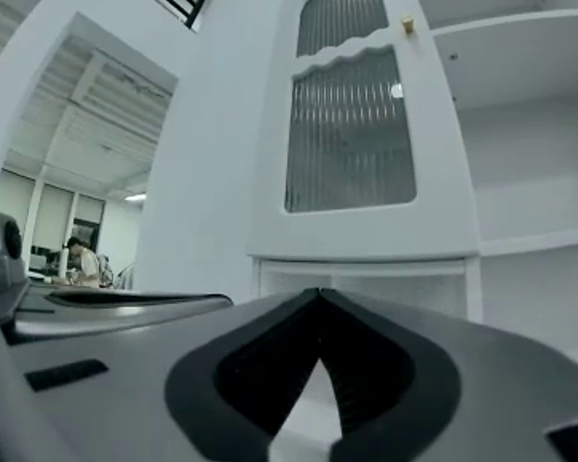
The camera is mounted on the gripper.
Is the point at (106, 215) less than 1200 cm away from where the picture was taken? Yes or no?
Answer: Yes.
Where in the image do you see a small knob, and how far from the camera (in centimeters)?
Answer: (407, 26), 24 cm
